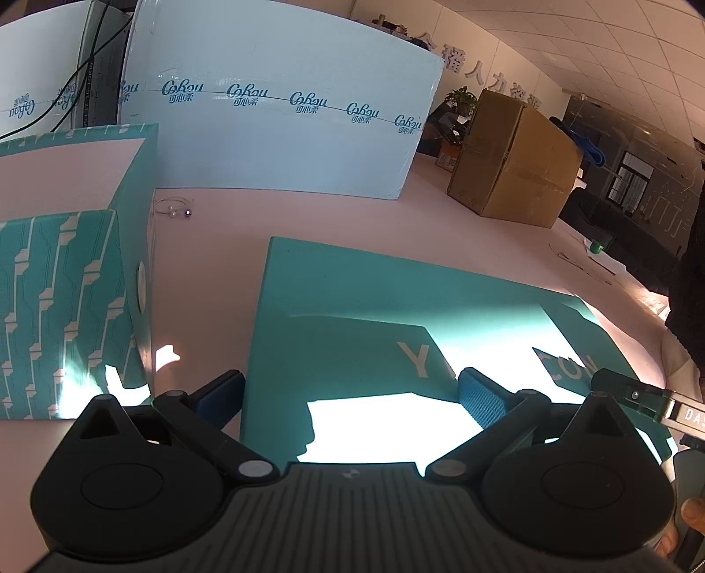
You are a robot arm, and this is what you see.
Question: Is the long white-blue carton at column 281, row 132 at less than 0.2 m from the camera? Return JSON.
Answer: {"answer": false}

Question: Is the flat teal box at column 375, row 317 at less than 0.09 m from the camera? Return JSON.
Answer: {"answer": false}

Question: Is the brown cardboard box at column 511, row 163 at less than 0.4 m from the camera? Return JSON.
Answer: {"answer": false}

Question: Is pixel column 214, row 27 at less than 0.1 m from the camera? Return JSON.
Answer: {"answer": false}

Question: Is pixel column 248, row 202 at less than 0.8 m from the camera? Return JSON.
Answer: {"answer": true}

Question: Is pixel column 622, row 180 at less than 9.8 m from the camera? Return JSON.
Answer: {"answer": true}

